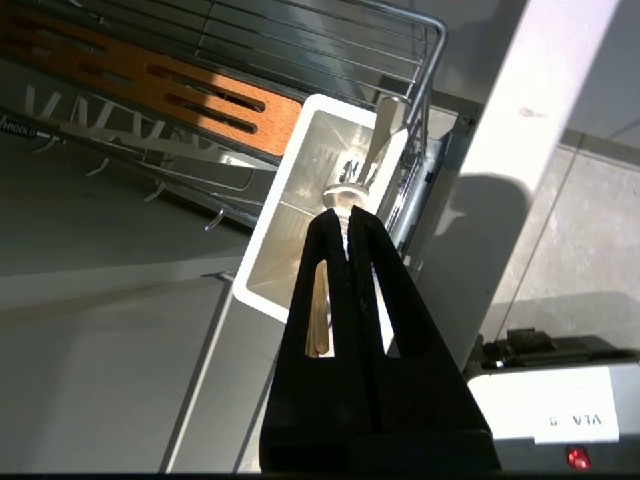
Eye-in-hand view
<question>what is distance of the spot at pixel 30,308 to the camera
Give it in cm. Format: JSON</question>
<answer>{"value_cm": 25.9}</answer>
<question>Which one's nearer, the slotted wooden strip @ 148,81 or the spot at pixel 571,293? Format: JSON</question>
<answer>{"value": "slotted wooden strip @ 148,81"}</answer>
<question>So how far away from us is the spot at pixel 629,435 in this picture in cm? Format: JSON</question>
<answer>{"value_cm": 56.2}</answer>
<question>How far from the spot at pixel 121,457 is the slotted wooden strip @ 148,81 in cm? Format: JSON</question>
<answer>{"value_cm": 34.9}</answer>
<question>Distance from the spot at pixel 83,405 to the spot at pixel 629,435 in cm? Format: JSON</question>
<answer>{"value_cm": 64.8}</answer>
